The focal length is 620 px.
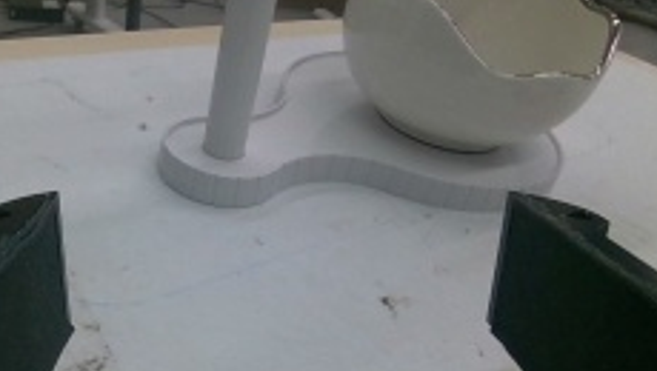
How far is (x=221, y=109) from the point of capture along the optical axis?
27.6 cm

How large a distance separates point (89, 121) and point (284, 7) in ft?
8.226

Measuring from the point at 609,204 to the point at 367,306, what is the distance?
198mm

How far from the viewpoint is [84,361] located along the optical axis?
0.185 m

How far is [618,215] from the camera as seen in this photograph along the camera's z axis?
1.217ft

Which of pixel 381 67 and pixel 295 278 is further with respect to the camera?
pixel 381 67

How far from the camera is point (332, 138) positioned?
331mm

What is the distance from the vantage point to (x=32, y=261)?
0.081 metres

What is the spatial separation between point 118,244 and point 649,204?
31.0cm

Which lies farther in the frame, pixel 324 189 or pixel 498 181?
pixel 498 181

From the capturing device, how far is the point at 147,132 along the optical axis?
1.029 feet

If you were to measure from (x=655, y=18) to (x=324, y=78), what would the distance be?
3.909 meters

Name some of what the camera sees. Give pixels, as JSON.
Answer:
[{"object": "white egg-shaped bowl", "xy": [475, 41]}]

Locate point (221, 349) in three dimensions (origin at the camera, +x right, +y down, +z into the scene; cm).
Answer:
(-3.7, 5.6, 20.6)

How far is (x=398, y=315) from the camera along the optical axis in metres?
0.248

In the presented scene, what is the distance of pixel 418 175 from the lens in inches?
12.64

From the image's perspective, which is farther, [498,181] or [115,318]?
[498,181]

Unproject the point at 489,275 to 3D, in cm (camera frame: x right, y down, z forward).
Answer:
(7.0, 4.0, 28.7)
